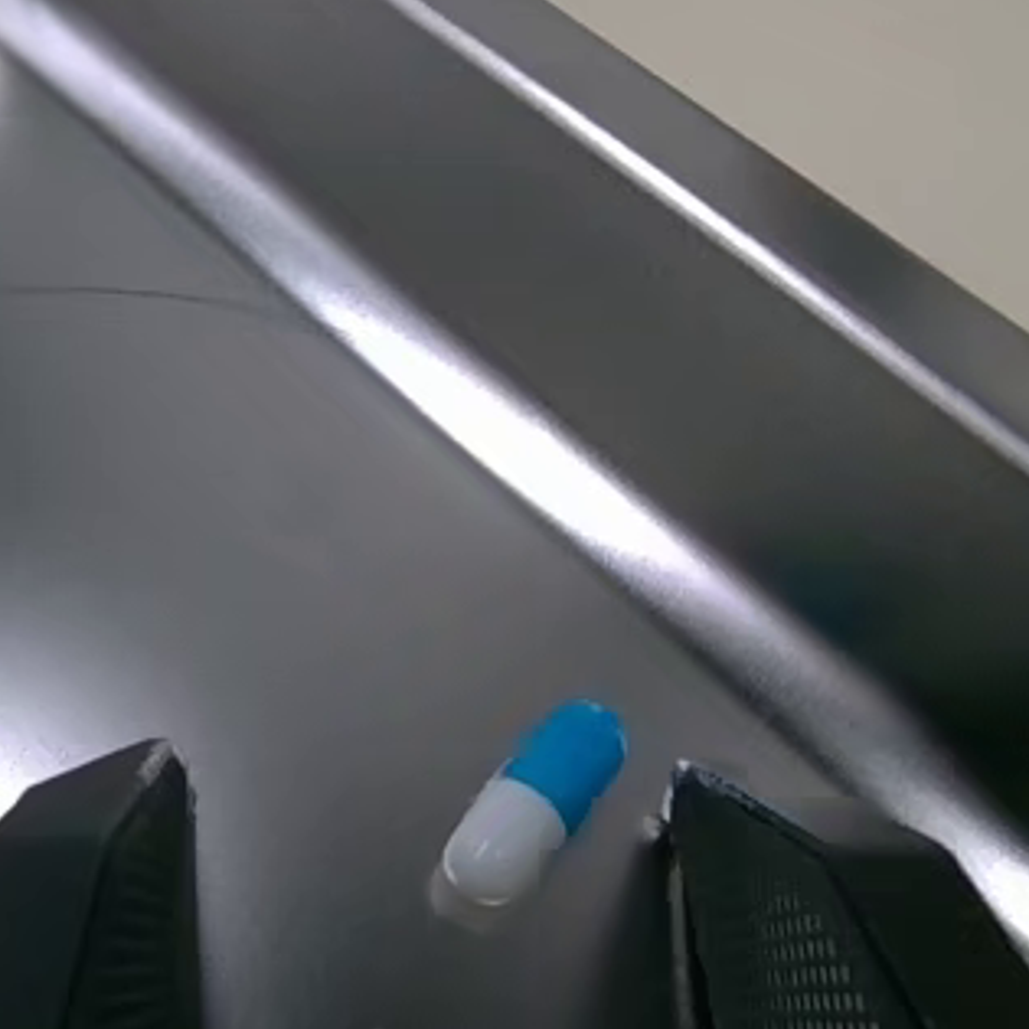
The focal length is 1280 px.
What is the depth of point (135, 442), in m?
0.12
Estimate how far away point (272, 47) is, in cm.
12.5
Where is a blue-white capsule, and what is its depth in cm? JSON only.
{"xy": [537, 798], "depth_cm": 10.2}
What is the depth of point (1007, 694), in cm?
10.0
